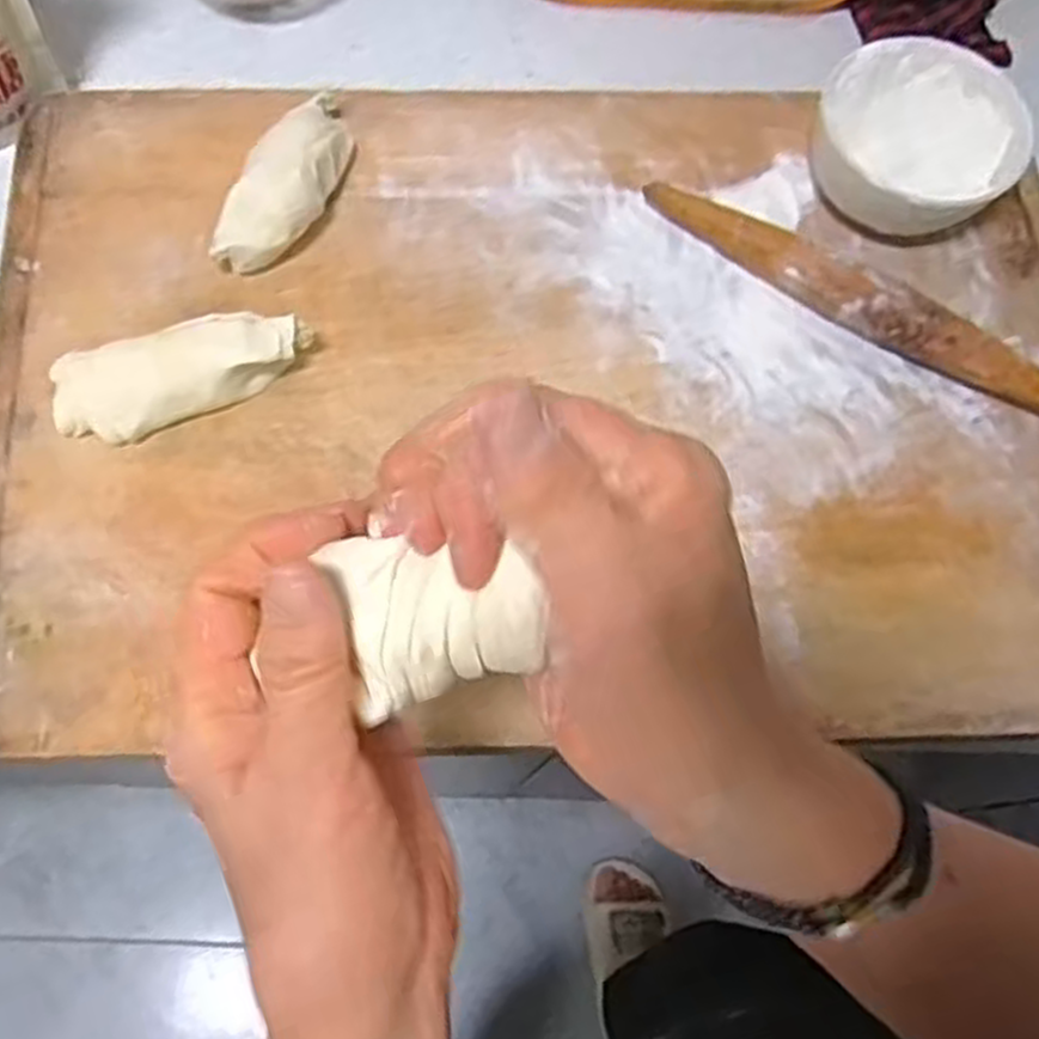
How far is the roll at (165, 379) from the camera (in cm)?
49.6
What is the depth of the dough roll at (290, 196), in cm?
53.3
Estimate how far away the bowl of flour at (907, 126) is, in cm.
53.7
